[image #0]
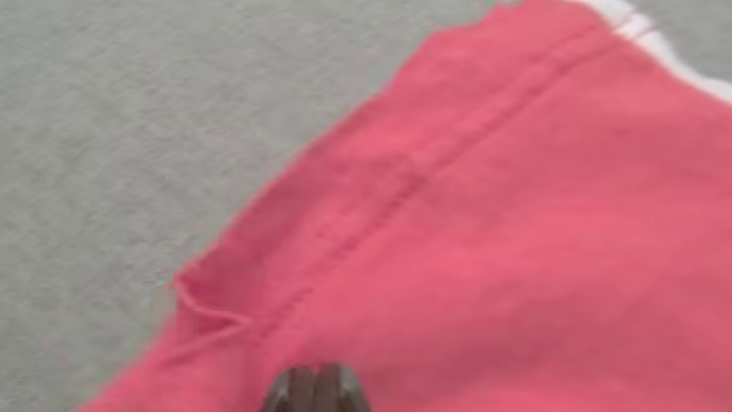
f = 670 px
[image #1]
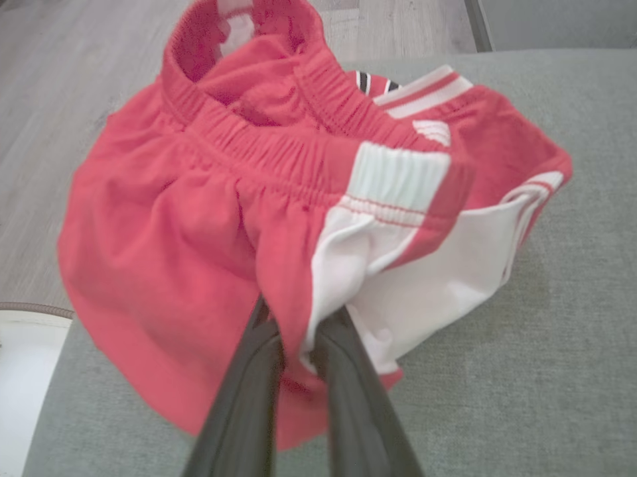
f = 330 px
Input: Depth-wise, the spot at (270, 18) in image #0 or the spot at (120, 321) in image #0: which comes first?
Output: the spot at (120, 321) in image #0
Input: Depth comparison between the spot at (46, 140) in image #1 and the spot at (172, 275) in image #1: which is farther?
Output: the spot at (46, 140) in image #1
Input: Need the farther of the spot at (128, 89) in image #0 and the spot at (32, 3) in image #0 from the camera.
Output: the spot at (32, 3) in image #0
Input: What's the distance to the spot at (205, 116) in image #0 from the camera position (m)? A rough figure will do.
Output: about 0.19 m
